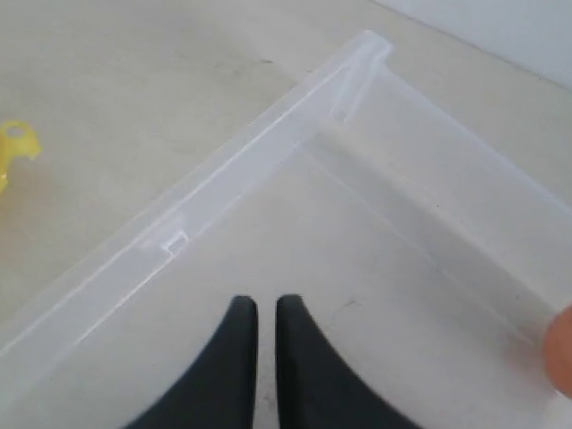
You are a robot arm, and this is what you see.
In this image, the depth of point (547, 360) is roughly 0.27 meters.
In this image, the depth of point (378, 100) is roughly 0.39 meters.
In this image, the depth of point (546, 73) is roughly 0.43 meters.
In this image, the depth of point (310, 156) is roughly 0.34 meters.
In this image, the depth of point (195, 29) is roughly 0.38 meters.
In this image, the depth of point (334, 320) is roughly 0.29 meters.
